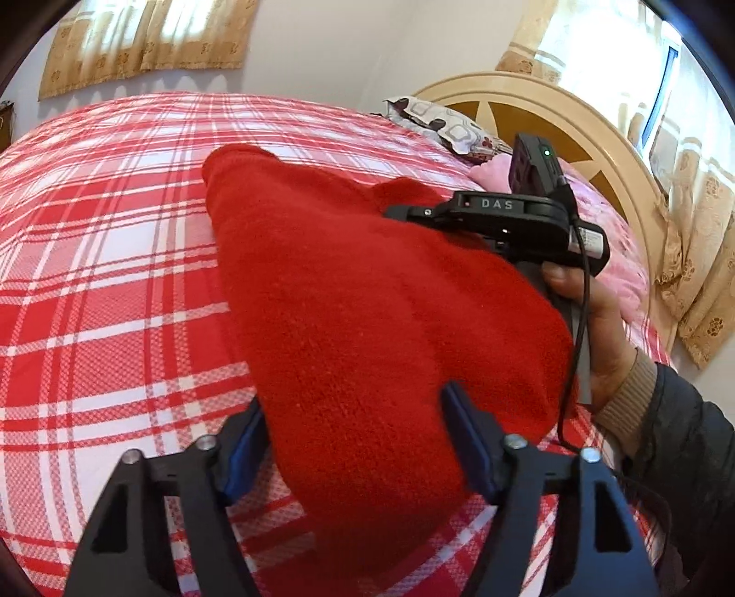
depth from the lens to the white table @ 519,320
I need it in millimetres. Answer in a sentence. I can't answer that: there isn't a white table in the photo.
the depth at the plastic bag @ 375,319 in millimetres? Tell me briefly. I can't find the plastic bag in this picture.
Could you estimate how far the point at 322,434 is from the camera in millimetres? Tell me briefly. 85 millimeters or so.
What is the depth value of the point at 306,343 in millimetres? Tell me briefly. The camera is 99 millimeters from the point at 306,343.
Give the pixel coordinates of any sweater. 368,299
